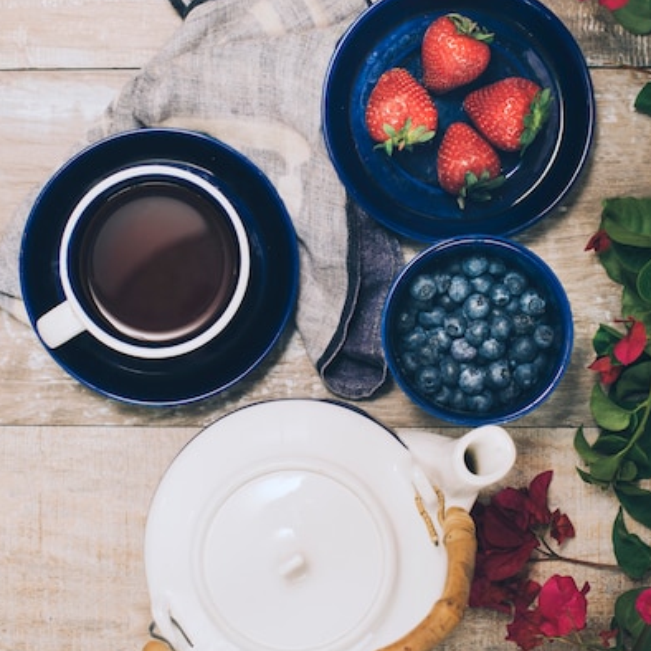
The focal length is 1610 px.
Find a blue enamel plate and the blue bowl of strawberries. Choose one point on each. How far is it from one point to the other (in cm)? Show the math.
Blue enamel plate: at (255, 304), depth ≈ 86.5 cm
Blue bowl of strawberries: at (458, 108), depth ≈ 88.7 cm
Difference in the image plane ≈ 15.5 cm
Depth difference = 88.7 - 86.5 = 2.2 cm
Total distance = sqrt(difference in the image plane^2 + depth difference^2) = sqrt(15.5^2 + 2.2^2) = 15.7 cm
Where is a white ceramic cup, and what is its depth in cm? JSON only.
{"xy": [149, 263], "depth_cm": 85.7}
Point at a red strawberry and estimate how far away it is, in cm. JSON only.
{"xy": [400, 111], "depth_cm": 87.0}
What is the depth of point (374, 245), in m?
0.89
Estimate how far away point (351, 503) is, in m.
0.75
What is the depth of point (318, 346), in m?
0.89
